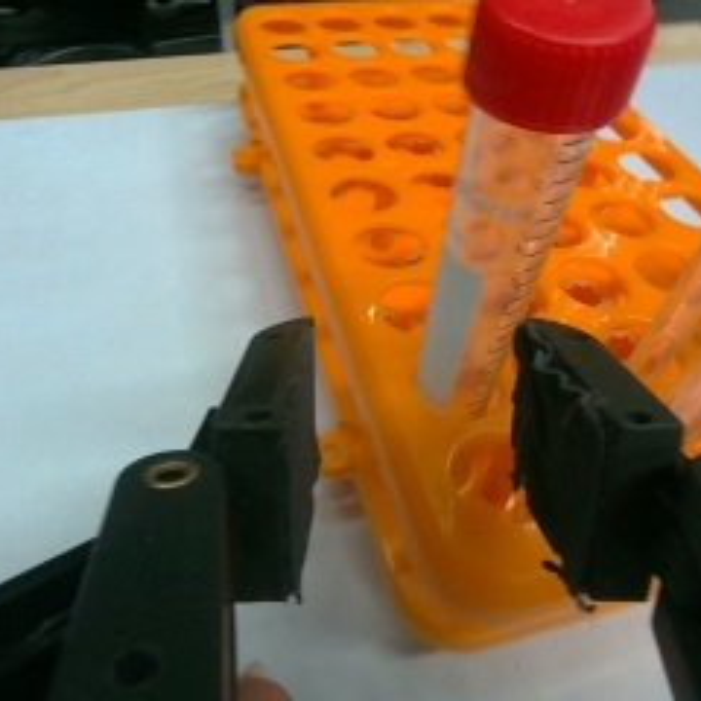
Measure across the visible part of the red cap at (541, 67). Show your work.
Real size ≈ 1.9 cm
Edges: (468, 67), (641, 67)
Size in pixels = 641 − 468 = 173 px
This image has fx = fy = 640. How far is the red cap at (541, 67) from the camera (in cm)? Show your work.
Distance = focal length × real size ÷ size in pixels = 640 × 1.9 ÷ 173 = 7.0 cm
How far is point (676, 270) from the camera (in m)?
0.162
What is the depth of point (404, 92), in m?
0.214
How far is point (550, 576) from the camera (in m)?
0.108
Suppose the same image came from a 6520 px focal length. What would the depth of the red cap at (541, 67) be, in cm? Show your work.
Distance = focal length × real size ÷ size in pixels = 6520 × 1.9 ÷ 173 = 71.6 cm
